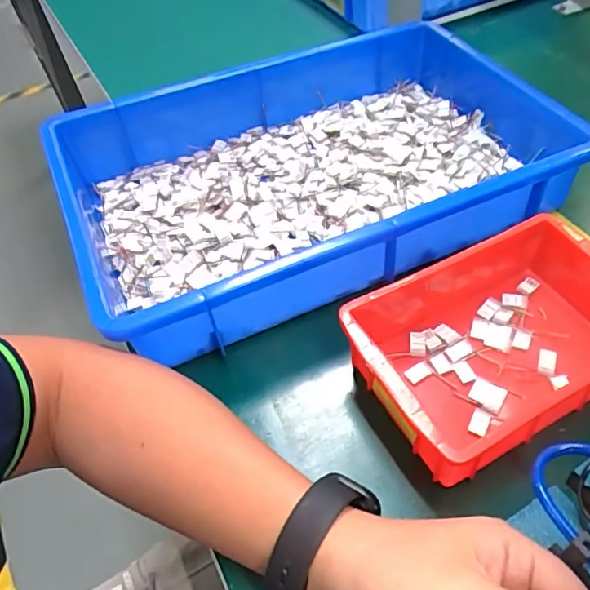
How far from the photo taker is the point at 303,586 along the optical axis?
0.25m

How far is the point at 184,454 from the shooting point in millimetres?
300

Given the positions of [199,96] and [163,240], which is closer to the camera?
[163,240]

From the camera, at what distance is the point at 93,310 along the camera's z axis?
35.5 cm

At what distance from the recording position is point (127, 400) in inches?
12.85

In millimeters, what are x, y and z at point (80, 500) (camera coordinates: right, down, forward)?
(-406, 393, 1032)

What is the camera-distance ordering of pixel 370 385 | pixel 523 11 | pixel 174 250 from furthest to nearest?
pixel 523 11, pixel 174 250, pixel 370 385

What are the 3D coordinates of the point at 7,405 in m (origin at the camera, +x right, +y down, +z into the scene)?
(-0.152, 0.059, 0.295)

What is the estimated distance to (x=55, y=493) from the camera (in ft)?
3.36

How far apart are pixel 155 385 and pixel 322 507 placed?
0.434 feet

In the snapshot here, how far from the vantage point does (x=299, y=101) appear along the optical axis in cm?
61.9

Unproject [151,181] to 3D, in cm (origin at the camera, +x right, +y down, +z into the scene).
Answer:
(-14.2, -11.3, 54.9)

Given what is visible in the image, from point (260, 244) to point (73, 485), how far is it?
792 millimetres

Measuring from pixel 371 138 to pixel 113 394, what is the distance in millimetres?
371

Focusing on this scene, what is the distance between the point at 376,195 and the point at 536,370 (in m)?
0.22

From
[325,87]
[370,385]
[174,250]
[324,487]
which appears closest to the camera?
[324,487]

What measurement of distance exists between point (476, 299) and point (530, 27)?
55.2cm

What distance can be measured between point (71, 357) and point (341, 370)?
187 millimetres

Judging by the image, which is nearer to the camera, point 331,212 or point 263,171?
point 331,212

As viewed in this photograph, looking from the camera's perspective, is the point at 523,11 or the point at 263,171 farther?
the point at 523,11

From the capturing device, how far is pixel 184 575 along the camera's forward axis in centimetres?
49.3

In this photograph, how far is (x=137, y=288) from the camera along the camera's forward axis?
0.46m

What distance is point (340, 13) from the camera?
0.79 m
